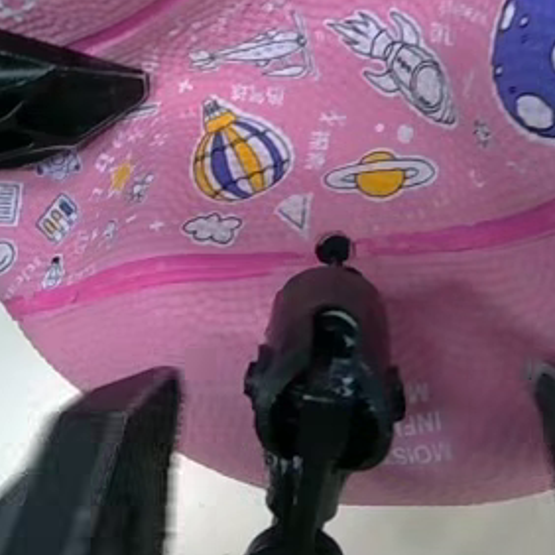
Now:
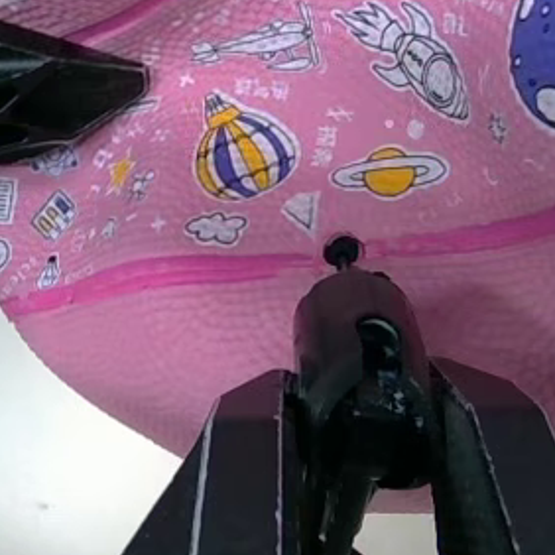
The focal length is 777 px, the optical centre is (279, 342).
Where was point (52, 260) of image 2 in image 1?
[55, 261]
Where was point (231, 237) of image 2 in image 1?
[226, 237]
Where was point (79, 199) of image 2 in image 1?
[82, 202]
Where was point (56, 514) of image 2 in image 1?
hidden
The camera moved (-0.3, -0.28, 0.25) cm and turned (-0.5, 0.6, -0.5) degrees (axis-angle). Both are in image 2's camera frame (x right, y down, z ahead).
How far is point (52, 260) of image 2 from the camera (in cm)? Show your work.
Same point in image 1: (55, 261)
Lens distortion: small
Without the rotation = (55, 261) rotated by (0.5, -0.6, 0.5) degrees = (47, 252)
Shift in y = 252 − 260 = -8 px, too small to triangulate
Depth by eye ≈ 15.3 cm
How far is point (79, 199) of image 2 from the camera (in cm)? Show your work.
Same point in image 1: (82, 202)
Lens distortion: small
Without the rotation = (82, 202) rotated by (0.5, -0.6, 0.5) degrees = (74, 193)
Shift in y = 193 − 199 = -6 px, too small to triangulate
Depth by eye ≈ 15.0 cm
